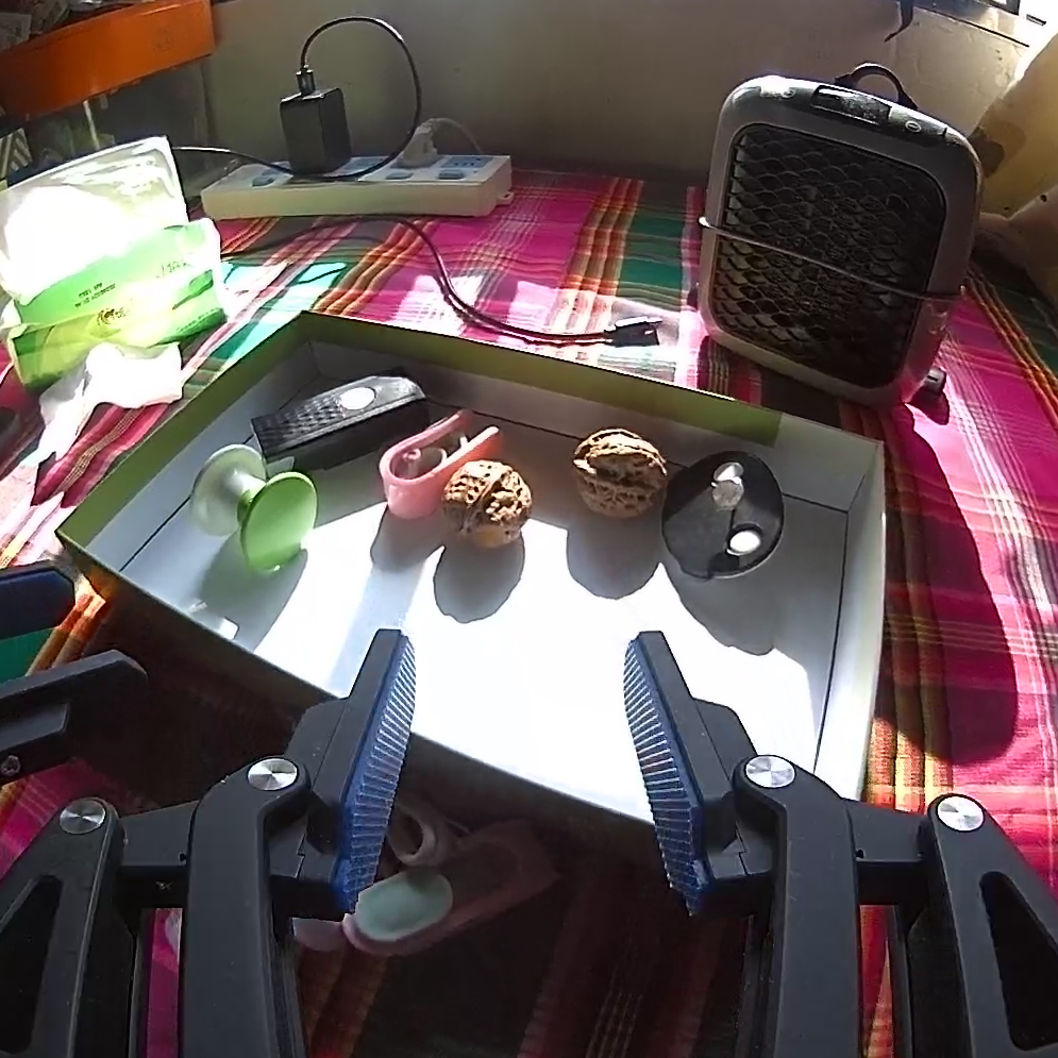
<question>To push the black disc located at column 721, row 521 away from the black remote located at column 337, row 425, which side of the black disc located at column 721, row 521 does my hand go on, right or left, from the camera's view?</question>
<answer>Left.</answer>
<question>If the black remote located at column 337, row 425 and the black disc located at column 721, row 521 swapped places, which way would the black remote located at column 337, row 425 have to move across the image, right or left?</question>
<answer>Right.</answer>
